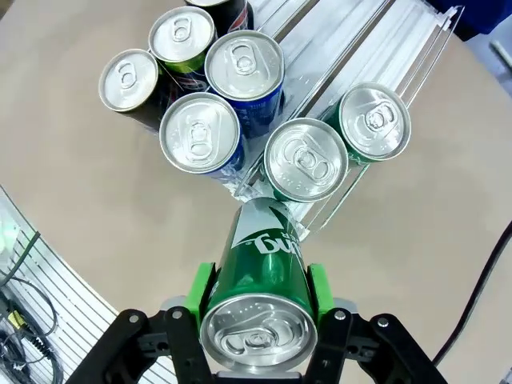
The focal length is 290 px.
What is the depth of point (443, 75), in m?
0.293
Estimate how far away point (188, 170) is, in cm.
17.4
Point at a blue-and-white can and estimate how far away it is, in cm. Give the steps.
Position in the image: (202, 143)
Endpoints: (195, 173), (214, 94)
Size in pixels = √((214 − 195)² + (173 − 94)²) = 81 px
Physical size ≈ 5.1 cm
Depth = focal length × physical size ÷ size in pixels = 290 × 5.1 ÷ 81 = 18.3 cm
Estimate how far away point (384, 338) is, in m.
0.089
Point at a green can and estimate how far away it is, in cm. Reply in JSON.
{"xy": [370, 118], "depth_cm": 16.5}
